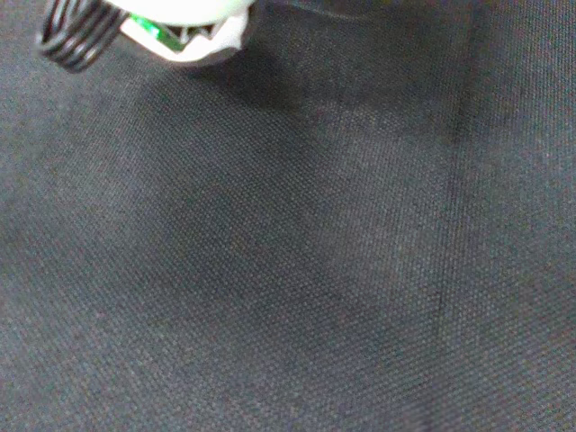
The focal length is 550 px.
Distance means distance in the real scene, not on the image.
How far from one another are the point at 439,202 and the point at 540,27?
55mm

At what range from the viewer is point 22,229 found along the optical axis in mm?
104

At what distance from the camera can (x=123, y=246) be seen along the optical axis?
0.101 metres

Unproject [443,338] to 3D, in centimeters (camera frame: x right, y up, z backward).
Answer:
(2.5, -2.0, -8.9)

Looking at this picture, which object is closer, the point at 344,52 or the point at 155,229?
the point at 155,229

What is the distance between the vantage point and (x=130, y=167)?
11.0cm

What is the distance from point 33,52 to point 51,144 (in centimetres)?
2.9

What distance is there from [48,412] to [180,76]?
7.3 centimetres

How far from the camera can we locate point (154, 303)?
3.72 inches

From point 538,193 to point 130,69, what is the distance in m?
0.090

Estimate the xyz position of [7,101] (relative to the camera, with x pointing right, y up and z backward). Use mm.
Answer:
(-62, 25, -122)

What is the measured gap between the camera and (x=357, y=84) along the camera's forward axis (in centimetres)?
11.9

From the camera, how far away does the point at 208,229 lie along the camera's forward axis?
0.102 metres

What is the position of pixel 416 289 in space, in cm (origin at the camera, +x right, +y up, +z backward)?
(2.1, -1.2, -9.3)

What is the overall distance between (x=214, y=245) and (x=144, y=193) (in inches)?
0.74

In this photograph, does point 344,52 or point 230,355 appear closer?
point 230,355

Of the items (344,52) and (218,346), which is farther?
(344,52)

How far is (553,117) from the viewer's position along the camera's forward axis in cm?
11.2

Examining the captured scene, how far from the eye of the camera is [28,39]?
13.2 centimetres

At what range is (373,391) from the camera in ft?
0.279
